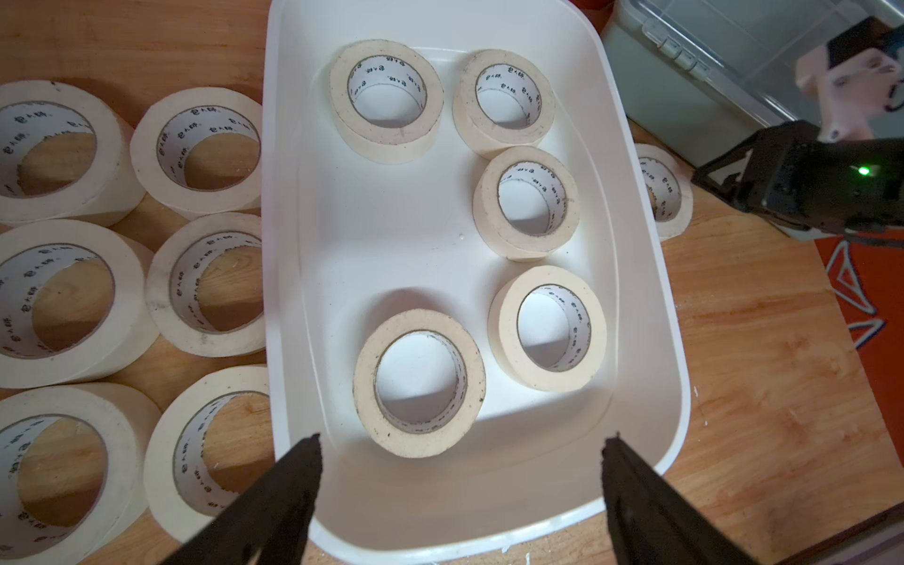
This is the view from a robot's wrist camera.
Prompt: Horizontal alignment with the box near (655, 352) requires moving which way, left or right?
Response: right

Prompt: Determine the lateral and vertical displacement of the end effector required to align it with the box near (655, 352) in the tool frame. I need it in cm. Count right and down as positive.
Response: 18.6, 10.7

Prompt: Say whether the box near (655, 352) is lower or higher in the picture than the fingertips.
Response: higher

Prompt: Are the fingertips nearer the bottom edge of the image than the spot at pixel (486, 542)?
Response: no

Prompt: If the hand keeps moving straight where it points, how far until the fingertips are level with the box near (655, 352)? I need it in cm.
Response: 17.0

